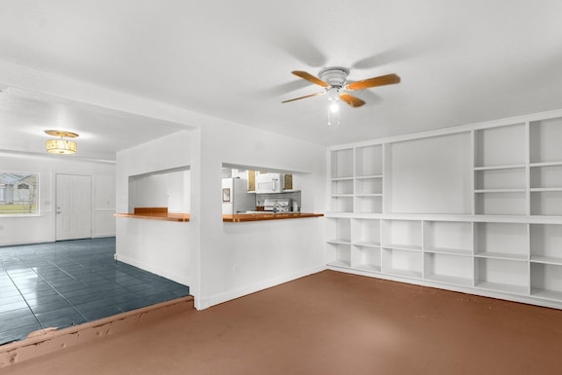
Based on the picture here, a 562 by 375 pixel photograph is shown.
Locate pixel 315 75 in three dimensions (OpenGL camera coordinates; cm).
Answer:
(29, 94, -249)

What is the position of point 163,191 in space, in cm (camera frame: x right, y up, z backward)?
(-256, -9, -650)

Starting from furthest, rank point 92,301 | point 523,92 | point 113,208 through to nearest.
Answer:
point 113,208 > point 92,301 > point 523,92

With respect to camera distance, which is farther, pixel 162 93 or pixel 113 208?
pixel 113 208

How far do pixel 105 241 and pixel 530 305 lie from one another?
378 inches

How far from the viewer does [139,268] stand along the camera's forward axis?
5.25 m

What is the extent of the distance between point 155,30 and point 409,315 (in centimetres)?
354

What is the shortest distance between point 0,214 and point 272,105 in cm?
821

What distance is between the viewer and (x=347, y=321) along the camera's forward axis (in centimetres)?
307

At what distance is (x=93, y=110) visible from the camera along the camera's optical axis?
2925 millimetres

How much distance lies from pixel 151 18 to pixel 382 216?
4.08 metres

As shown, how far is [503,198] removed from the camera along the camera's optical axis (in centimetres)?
393

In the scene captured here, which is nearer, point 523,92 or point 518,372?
point 518,372

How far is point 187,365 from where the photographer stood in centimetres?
228

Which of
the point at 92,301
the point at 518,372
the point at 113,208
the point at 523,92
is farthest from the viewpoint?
the point at 113,208

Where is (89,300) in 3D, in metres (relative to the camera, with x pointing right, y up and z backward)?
(-2.29, -1.36, -3.56)

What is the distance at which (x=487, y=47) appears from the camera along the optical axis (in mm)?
2054

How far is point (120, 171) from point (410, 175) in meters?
5.47

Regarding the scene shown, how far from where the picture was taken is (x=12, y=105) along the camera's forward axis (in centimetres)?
335

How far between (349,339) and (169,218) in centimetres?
268

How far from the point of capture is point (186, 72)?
2.49 meters

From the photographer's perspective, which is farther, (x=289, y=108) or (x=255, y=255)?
(x=255, y=255)

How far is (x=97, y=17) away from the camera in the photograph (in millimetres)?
1738
